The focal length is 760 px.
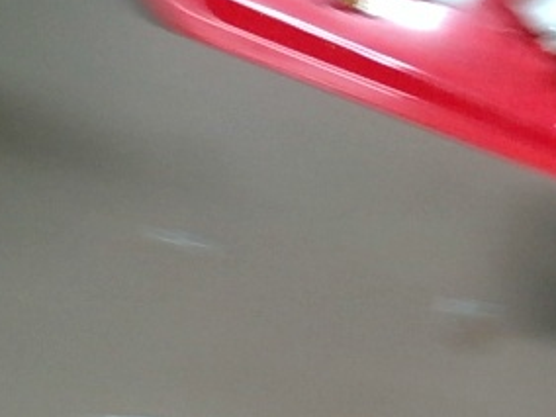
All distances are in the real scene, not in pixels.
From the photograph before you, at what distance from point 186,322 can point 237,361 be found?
0.151 feet

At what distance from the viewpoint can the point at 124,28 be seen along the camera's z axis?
16.11 inches

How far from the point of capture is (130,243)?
1.490ft

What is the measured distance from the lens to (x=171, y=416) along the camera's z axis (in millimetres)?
504

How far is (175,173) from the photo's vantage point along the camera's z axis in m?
0.445

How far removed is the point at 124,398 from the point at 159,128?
0.577 feet

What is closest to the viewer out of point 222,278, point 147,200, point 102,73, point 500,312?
point 102,73

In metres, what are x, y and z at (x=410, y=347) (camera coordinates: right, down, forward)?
(0.094, 0.098, 0.530)

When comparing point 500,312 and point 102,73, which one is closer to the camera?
point 102,73

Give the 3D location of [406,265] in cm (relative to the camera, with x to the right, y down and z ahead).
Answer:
(8.7, 3.8, 50.4)

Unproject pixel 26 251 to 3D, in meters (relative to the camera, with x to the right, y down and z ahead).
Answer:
(-0.138, 0.024, 0.442)

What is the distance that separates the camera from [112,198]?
1.449 ft

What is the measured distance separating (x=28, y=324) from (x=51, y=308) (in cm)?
1.6

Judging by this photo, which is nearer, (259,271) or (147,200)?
(147,200)

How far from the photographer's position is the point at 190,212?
17.93 inches

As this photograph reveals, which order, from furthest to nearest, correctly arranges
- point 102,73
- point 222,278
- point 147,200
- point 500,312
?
point 500,312
point 222,278
point 147,200
point 102,73

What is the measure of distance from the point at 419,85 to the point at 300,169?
88 mm

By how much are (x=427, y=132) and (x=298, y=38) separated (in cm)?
10.7

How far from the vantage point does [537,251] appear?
527mm

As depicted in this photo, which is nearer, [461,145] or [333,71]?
[333,71]

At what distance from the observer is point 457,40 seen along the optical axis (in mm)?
451

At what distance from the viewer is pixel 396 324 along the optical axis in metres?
0.520

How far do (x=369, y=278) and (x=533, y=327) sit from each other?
146 millimetres
